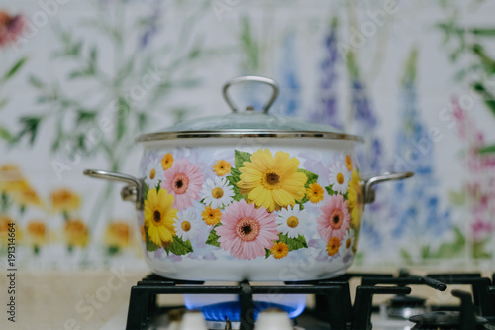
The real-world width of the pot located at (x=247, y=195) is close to 0.199 m.
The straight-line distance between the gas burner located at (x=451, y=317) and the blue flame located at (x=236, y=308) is 0.213 m.
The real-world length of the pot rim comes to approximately 0.218 m.
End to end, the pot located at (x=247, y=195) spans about 0.322 m.
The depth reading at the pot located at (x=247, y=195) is 0.871 m.
